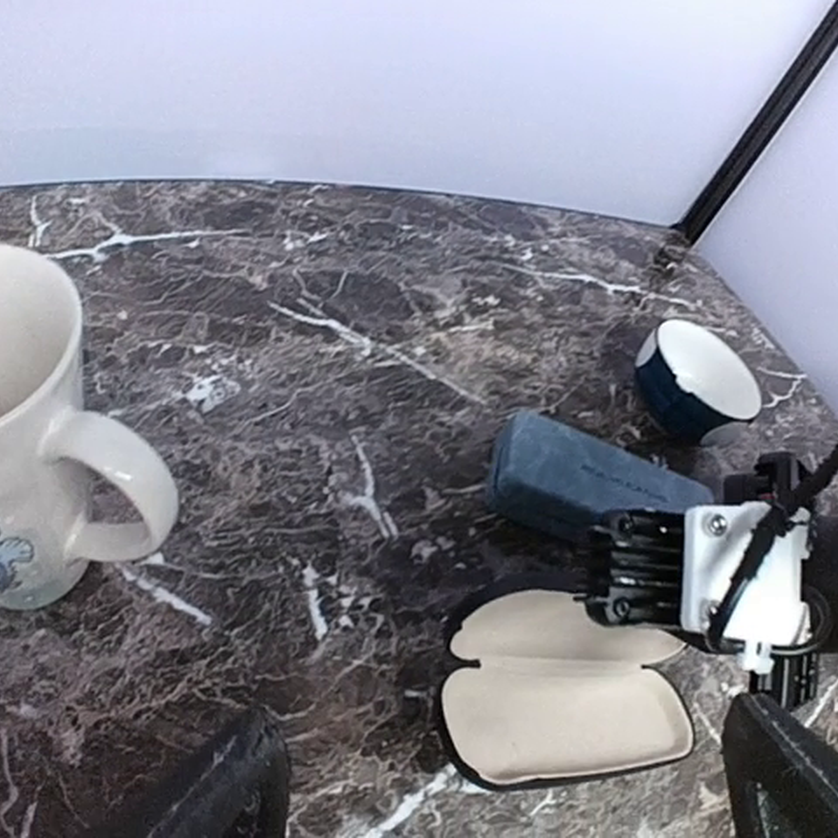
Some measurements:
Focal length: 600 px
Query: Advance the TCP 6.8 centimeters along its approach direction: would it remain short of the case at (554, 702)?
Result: yes
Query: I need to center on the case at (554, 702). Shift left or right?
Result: right
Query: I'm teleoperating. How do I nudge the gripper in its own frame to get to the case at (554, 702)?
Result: right by 2.7 centimeters; down by 15.8 centimeters; forward by 13.7 centimeters
